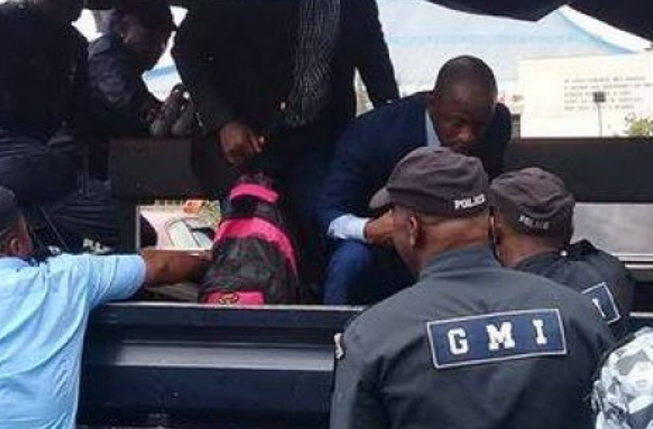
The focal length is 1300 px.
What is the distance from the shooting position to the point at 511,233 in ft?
10.2

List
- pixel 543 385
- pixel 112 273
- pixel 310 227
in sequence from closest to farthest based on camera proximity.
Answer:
pixel 543 385 < pixel 112 273 < pixel 310 227

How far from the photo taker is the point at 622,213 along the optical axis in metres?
5.38

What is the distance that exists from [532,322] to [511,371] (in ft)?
0.35

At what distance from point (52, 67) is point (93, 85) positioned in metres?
0.26

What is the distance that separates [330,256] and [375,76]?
80cm

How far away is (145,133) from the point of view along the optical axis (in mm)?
4618

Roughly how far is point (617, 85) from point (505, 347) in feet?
15.1

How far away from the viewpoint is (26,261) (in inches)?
131

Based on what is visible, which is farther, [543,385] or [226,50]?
[226,50]

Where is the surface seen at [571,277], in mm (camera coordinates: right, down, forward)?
(571, 146, 3071)

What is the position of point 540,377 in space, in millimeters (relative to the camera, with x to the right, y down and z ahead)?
(401, 306, 2468)

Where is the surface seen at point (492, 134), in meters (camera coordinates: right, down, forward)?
(0.51, -0.24, 4.02)

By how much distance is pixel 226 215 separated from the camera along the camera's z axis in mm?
3805

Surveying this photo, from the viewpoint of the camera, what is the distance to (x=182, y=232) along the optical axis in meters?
9.11

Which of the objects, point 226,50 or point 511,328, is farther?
point 226,50

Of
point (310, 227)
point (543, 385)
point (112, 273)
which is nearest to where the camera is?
point (543, 385)

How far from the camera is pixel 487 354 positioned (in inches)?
96.5

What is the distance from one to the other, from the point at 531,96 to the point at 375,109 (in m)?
2.57

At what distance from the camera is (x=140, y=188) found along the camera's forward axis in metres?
4.64

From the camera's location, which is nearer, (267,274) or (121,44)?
(267,274)

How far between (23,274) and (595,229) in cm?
283

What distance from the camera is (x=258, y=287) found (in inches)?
141
